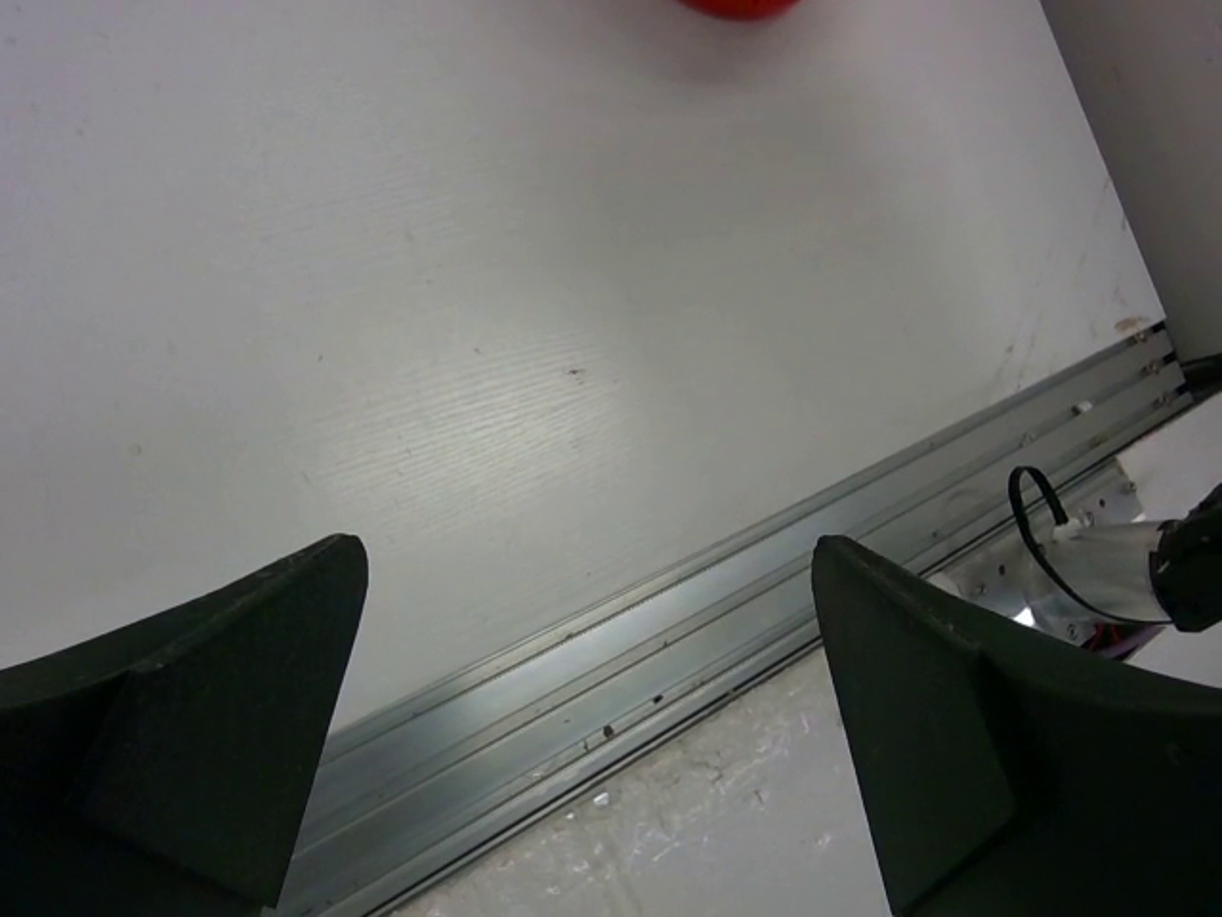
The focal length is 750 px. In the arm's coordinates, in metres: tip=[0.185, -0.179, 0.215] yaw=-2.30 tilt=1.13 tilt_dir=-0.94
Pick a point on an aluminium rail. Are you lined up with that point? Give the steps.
Aluminium rail: at (764, 575)
Going straight down, the gripper lands at: (418, 591)
Error right in the picture ≈ 0.192 m
Error up in the picture ≈ 0.010 m
Picture right, in the arm's axes = (cos(yaw), sin(yaw)) = (cos(-2.30), sin(-2.30)) = (-0.666, -0.746)
Picture up, in the arm's axes = (-sin(yaw), cos(yaw)) = (0.746, -0.666)
Move = error right × picture right + error up × picture up = 0.192 × (-0.666, -0.746) + 0.010 × (0.746, -0.666) = (-0.120, -0.150) m
Target = tip + move = (0.185, -0.179) + (-0.120, -0.150) = (0.065, -0.329) m
Distance to move = √((-0.120)² + (-0.150)²) = 0.192 m
Lined up (within 0.02 m)? 0.192 ≥ 0.02, so no
